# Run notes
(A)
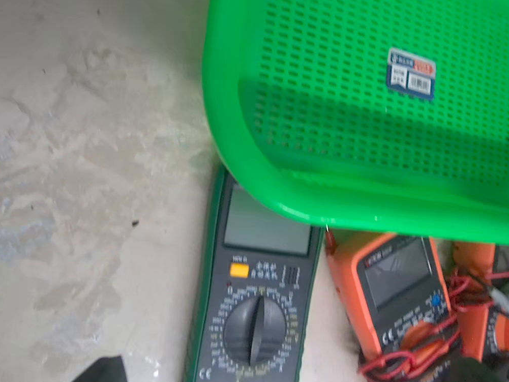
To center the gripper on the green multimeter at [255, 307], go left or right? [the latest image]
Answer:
left
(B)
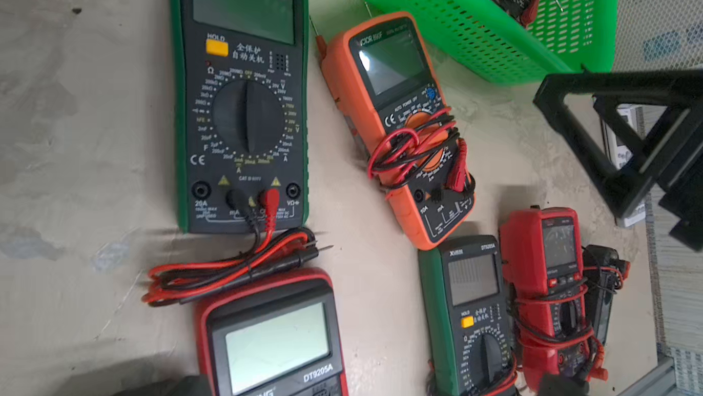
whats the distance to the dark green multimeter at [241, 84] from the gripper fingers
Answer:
18.2 centimetres
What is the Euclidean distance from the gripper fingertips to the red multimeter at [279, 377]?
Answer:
13.5 centimetres
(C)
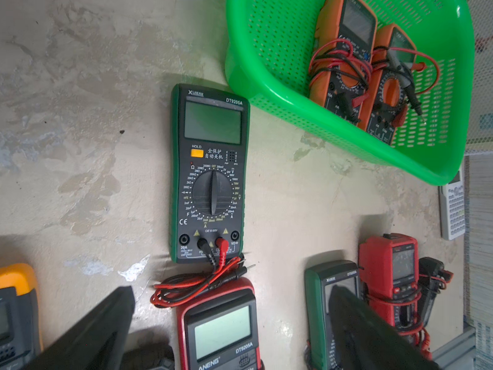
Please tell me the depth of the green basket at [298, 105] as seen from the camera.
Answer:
16.7 centimetres
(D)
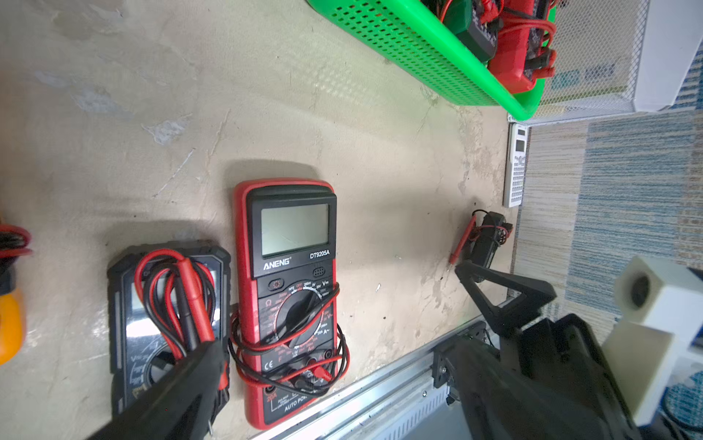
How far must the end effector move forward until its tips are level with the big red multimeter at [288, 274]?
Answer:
9.2 centimetres
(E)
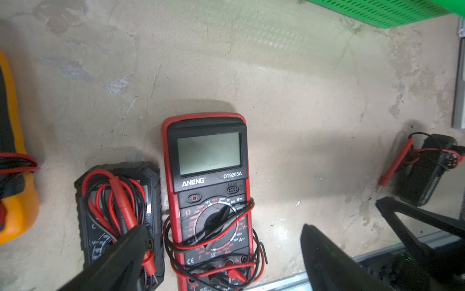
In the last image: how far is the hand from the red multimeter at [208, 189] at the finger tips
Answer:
6.6 centimetres
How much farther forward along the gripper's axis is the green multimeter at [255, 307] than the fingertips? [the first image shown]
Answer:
10.7 centimetres
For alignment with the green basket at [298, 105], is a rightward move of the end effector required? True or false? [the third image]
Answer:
true
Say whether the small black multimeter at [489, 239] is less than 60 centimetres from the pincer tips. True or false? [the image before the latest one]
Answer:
true
